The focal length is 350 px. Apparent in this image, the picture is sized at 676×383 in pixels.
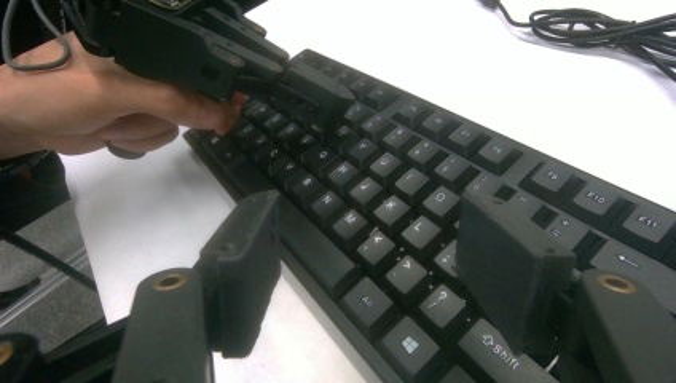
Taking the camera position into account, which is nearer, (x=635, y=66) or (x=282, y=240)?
(x=282, y=240)

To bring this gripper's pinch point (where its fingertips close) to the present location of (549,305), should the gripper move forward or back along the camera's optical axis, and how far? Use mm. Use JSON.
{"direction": "back", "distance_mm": 45}

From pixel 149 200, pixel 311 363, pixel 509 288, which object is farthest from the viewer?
pixel 149 200

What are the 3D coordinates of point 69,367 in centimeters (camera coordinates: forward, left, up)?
(5.8, 4.5, -3.0)

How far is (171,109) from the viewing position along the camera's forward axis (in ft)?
0.582

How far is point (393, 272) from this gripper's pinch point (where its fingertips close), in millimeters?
48

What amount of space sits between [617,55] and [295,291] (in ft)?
0.839

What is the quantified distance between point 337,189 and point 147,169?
0.174m

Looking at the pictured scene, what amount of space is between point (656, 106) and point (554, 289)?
0.654 ft

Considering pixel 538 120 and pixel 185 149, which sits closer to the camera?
pixel 538 120

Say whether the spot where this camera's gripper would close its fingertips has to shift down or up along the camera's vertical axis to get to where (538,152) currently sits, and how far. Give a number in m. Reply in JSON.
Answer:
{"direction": "up", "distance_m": 0.026}

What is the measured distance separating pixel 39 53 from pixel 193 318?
200mm

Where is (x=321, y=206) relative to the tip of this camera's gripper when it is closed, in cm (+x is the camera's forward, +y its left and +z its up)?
(6.9, 1.7, -0.1)

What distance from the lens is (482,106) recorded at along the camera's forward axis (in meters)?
0.228

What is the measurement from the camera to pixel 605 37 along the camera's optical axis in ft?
0.740

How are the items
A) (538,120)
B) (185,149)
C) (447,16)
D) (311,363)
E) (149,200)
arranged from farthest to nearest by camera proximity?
1. (447,16)
2. (185,149)
3. (149,200)
4. (538,120)
5. (311,363)

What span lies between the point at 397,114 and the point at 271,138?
0.085 meters

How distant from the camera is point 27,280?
113.5cm

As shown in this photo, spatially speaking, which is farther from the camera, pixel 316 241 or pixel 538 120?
pixel 538 120

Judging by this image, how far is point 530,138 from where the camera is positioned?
0.202 metres

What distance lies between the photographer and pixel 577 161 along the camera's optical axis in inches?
7.24

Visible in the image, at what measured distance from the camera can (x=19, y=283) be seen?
1134 mm

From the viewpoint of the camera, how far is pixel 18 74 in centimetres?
17.9

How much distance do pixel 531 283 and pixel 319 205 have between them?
0.125 m

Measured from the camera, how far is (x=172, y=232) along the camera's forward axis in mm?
225

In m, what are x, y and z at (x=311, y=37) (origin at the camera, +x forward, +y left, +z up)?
(0.350, 0.026, 0.156)

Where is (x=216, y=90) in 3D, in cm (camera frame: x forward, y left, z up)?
(16.2, 5.7, 4.7)
